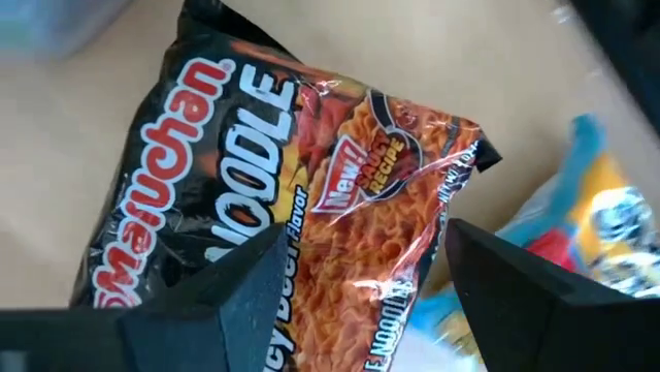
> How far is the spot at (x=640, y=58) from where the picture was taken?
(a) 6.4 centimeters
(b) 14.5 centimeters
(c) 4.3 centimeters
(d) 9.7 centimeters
(b)
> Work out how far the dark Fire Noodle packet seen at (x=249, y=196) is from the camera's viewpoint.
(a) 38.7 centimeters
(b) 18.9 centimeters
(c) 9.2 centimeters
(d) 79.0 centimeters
(c)
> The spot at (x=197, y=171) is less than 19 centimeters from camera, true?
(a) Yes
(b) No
(a)
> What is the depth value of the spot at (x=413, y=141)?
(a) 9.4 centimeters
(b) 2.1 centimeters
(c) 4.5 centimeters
(a)
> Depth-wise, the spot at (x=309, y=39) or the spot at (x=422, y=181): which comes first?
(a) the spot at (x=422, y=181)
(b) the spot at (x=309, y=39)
(a)
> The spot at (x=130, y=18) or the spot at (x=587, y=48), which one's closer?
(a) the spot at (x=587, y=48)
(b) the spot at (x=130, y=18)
(b)
